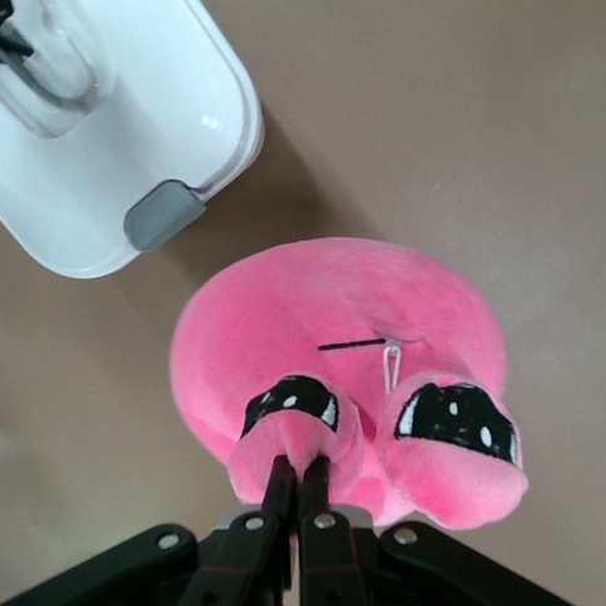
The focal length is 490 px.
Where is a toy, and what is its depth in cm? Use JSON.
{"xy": [349, 350], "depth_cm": 20.8}
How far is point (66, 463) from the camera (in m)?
0.619
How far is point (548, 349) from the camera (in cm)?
53.2
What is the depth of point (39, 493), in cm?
63.3
